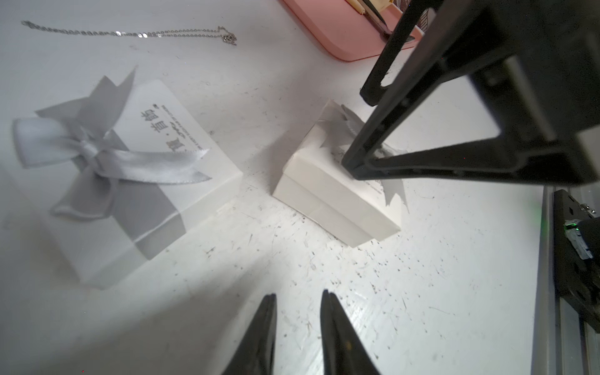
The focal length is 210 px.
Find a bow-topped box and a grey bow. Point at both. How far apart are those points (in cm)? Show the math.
Bow-topped box: at (355, 208), depth ~ 12.5 cm
Grey bow: at (55, 138), depth ~ 8.6 cm
Difference across the image ~ 13.7 cm
Depth difference = 12.5 - 8.6 = 3.9 cm
Distance = sqrt(difference across the image**2 + depth difference**2) = sqrt(13.7**2 + 3.9**2) = 14.2 cm
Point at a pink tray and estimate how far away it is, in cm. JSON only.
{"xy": [344, 32], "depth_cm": 31.6}
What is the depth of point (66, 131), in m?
0.09
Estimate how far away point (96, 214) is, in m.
0.08
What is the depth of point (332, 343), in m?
0.07
